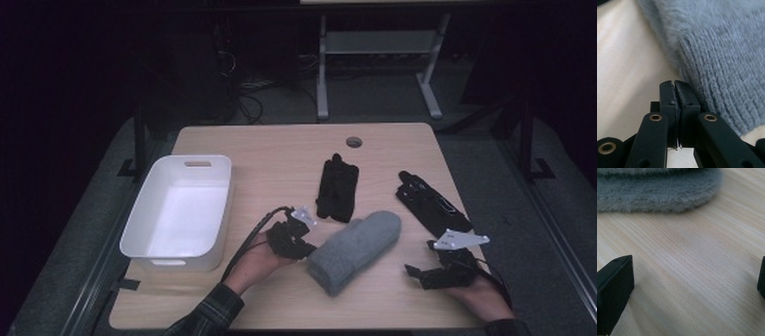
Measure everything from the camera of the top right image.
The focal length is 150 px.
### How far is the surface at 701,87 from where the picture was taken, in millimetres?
91 millimetres

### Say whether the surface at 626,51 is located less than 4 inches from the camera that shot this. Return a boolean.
false

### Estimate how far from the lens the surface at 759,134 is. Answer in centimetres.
15.0 centimetres

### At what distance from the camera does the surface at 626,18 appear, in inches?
5.5 inches

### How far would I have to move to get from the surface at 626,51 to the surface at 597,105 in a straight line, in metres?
0.053 metres

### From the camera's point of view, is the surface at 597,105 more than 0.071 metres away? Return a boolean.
true

